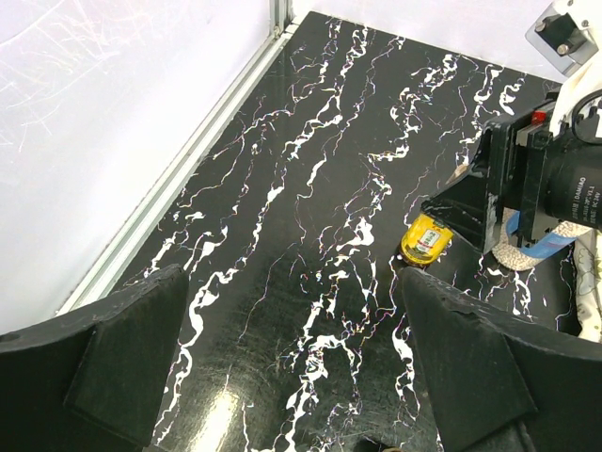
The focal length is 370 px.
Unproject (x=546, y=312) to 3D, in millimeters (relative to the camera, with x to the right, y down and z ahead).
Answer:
(277, 94, 412)

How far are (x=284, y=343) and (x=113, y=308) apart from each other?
30.5cm

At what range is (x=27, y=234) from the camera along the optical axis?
1.172 feet

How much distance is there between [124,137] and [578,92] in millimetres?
435

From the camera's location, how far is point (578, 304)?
403 mm

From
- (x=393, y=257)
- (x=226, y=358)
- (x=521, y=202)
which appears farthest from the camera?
(x=393, y=257)

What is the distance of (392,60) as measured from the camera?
0.617 meters

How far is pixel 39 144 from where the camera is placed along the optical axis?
33.4cm

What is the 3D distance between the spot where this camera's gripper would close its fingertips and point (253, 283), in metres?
0.273

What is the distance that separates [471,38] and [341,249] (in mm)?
451

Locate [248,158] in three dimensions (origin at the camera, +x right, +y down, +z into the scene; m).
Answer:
(-0.073, -0.096, 0.500)

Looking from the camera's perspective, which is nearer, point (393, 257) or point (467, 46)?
point (393, 257)

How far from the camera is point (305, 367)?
0.373 metres

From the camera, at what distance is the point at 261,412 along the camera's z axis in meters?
0.351

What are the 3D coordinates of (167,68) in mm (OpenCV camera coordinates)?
(-169, -203, 458)

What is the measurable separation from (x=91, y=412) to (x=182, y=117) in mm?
508

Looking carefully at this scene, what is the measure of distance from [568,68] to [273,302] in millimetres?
321

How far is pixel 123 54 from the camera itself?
385 millimetres

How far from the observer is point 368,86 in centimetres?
58.3

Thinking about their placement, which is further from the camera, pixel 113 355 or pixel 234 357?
pixel 234 357

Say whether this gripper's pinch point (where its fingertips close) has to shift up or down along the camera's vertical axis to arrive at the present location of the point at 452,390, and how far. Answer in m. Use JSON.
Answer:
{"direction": "down", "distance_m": 0.026}

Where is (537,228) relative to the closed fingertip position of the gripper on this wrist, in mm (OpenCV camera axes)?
(164, -20, 101)

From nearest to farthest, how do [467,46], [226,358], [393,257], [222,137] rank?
[226,358], [393,257], [222,137], [467,46]

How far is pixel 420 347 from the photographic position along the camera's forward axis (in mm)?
128

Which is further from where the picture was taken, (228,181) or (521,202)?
(228,181)

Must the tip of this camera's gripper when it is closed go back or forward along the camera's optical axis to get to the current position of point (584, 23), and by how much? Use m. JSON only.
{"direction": "forward", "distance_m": 0.051}

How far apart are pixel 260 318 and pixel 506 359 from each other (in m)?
0.336
